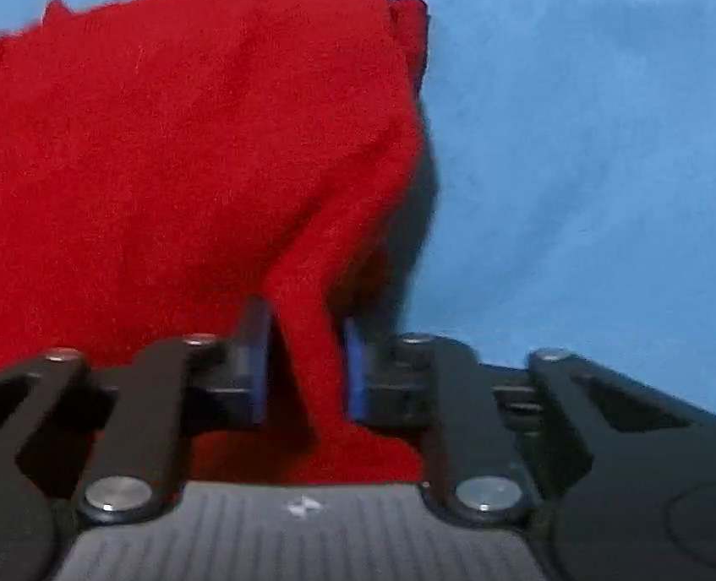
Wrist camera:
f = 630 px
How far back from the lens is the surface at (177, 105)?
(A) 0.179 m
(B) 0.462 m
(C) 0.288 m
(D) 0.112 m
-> (A) 0.179 m
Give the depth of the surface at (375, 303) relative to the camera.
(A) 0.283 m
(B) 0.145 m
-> (B) 0.145 m
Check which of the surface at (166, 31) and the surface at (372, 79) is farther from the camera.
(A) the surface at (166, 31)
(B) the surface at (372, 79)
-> (A) the surface at (166, 31)
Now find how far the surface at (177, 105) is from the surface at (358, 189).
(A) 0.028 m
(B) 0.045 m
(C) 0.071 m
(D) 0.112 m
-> (C) 0.071 m
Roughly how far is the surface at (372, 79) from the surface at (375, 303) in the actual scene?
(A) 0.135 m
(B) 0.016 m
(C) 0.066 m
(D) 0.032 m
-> (C) 0.066 m
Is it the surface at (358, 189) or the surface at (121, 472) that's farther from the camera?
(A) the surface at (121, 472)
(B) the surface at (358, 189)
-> (B) the surface at (358, 189)
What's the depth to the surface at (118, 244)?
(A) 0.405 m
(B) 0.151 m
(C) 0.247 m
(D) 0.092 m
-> (B) 0.151 m
